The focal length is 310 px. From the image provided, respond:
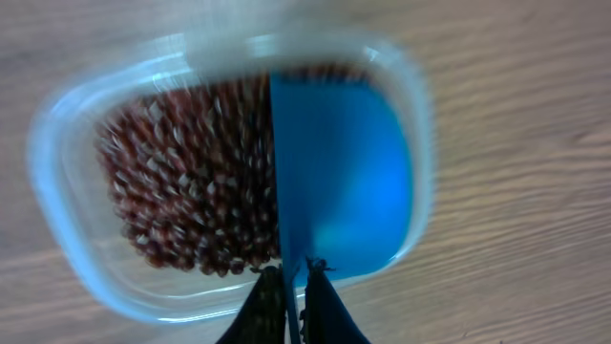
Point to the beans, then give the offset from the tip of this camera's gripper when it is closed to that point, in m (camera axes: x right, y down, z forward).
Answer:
[186, 182], offset (-0.052, -0.030, 0.045)

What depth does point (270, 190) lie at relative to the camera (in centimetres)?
15.4

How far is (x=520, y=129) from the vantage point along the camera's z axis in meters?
0.226

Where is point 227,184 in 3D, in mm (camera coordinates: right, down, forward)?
(-35, 7, 146)

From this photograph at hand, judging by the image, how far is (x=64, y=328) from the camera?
21.2 centimetres

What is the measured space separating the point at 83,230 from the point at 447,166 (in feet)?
0.817

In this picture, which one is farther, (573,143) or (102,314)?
(573,143)

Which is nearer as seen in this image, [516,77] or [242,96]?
[242,96]

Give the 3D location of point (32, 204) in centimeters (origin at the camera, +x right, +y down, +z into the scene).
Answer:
(-16.3, 2.0, 18.5)

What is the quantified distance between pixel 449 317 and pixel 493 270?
56mm

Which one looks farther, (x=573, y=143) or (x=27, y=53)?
(x=573, y=143)

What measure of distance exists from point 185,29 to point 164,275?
159 millimetres

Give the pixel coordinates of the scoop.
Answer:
[344, 172]

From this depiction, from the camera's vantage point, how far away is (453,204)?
0.235 metres

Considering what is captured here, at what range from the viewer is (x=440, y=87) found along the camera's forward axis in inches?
8.11

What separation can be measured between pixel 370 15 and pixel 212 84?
0.110m

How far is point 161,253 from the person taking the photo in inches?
5.99

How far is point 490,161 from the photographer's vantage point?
0.753ft

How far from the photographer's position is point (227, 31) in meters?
0.176
